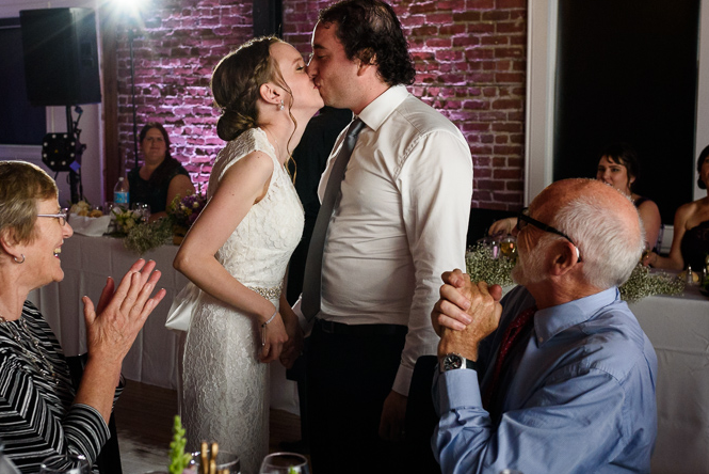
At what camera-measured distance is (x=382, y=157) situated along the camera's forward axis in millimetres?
2108

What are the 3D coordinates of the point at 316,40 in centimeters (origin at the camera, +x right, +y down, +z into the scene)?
(-10, -52, 225)

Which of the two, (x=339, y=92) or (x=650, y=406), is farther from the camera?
(x=339, y=92)

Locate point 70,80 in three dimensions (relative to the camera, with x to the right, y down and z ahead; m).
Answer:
(-2.33, -1.28, 6.91)

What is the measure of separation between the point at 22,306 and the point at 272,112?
80 cm

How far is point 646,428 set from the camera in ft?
5.52

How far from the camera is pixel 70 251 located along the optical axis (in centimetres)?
502

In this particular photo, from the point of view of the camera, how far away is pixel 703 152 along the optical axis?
5072 mm

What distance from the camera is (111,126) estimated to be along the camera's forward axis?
7.93m

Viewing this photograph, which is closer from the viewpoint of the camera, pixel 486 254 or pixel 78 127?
pixel 486 254

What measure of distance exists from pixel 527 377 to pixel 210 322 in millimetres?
910

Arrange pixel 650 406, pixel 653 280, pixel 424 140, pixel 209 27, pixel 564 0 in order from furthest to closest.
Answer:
pixel 209 27 > pixel 564 0 > pixel 653 280 > pixel 424 140 > pixel 650 406

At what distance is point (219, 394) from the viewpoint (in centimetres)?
231

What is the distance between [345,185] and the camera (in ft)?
7.24

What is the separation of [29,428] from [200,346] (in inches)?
27.0

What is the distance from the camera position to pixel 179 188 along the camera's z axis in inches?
236

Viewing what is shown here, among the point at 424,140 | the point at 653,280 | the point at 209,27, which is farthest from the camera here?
the point at 209,27

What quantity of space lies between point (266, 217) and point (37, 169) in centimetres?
61

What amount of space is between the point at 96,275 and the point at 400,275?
10.5 feet

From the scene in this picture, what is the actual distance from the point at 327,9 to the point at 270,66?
0.73 feet

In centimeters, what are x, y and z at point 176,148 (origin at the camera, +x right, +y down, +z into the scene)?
(-157, -78, 751)

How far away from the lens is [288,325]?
2372 mm

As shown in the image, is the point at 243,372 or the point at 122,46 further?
the point at 122,46
